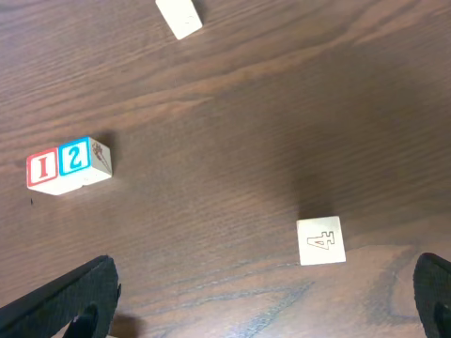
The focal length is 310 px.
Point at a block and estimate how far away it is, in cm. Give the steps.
Location: (318, 230)
Opposite edges: (318, 218), (323, 262)
Size in pixels = √((323 − 318)² + (262 − 218)²) = 44 px
True size ≈ 2.9 cm
Distance from the camera = focal length × true size ÷ size in pixels = 310 × 2.9 ÷ 44 = 20.4 cm
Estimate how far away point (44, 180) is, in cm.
25.4
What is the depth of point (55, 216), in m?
0.277
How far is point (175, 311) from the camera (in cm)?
23.5
